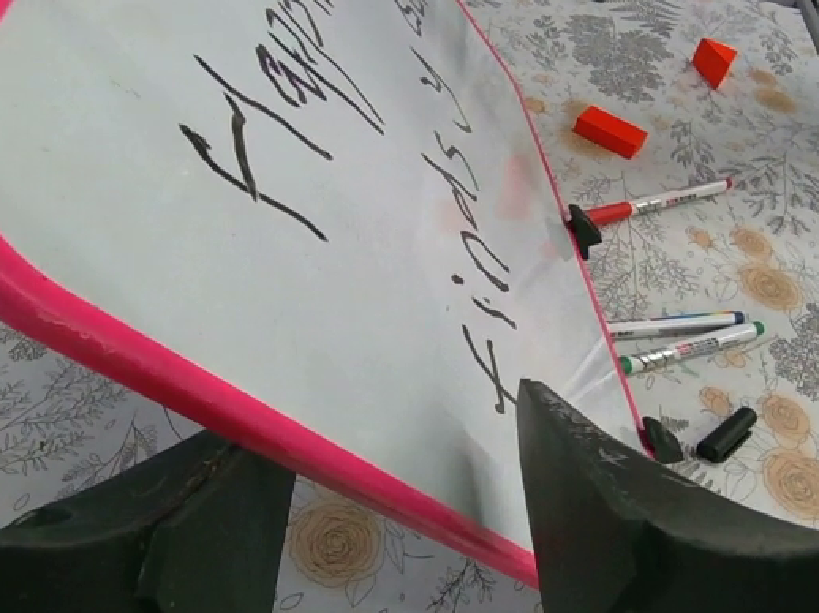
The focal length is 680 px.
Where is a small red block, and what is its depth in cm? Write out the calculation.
Pixel: (601, 128)
Edges: (579, 117), (640, 147)
Span in pixels = √((640 - 579)² + (147 - 117)²) = 68 px
Actual span ≈ 5.1 cm
Depth = focal length · actual span / span in pixels = 680 · 5.1 / 68 = 51.0 cm
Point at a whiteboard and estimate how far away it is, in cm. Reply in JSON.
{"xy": [214, 168], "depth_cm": 11.9}
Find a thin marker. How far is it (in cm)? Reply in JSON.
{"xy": [685, 323], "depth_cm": 39.6}
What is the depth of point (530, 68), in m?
0.58
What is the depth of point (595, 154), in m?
0.51
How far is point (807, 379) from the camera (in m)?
0.39
